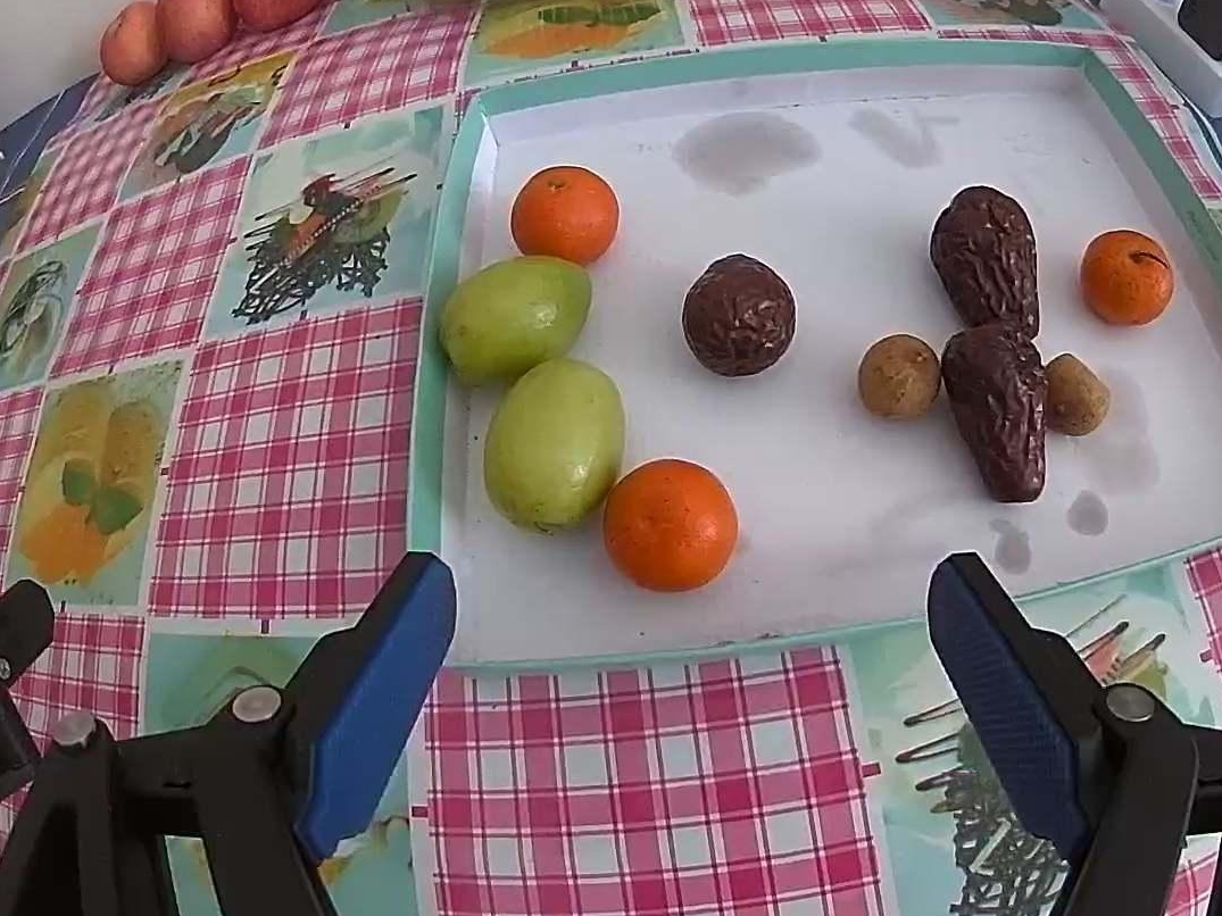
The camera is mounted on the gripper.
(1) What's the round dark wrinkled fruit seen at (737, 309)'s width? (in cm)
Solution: About 3.4 cm across.
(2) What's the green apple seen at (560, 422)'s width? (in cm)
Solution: About 3.8 cm across.
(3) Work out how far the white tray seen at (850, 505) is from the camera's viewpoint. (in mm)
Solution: 201 mm.
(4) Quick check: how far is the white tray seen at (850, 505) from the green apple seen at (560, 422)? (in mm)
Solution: Estimated: 88 mm.
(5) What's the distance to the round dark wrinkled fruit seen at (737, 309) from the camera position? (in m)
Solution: About 0.203 m.
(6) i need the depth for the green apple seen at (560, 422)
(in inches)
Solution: That's 7.3 in.
